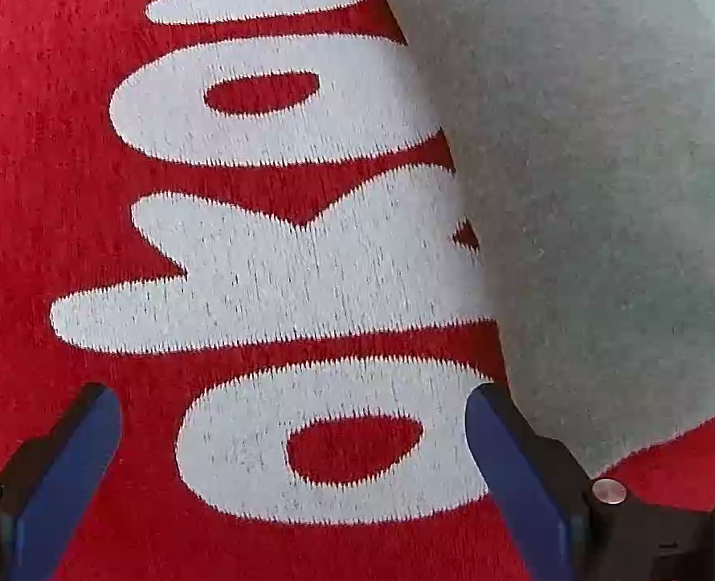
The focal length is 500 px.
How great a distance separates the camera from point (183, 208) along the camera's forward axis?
0.566 feet

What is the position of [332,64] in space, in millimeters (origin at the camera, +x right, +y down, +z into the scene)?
(-8, -92, 188)

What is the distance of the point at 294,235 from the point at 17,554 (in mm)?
136

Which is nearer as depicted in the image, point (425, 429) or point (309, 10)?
point (425, 429)

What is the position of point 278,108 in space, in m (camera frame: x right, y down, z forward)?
(-0.030, -0.071, 0.183)

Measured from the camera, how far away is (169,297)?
16.7 cm

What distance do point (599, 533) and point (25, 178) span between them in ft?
0.740

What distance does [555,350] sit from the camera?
0.150 metres

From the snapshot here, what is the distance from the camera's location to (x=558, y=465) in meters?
0.088

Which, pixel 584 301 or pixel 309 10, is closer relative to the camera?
pixel 584 301

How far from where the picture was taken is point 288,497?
0.524ft

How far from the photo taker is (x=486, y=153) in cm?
16.2

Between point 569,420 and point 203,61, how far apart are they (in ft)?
0.637

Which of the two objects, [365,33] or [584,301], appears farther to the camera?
[365,33]

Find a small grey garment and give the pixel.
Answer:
(601,156)

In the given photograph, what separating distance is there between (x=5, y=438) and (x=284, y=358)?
119 mm

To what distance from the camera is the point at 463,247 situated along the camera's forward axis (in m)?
0.180

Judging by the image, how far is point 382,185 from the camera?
18.1cm
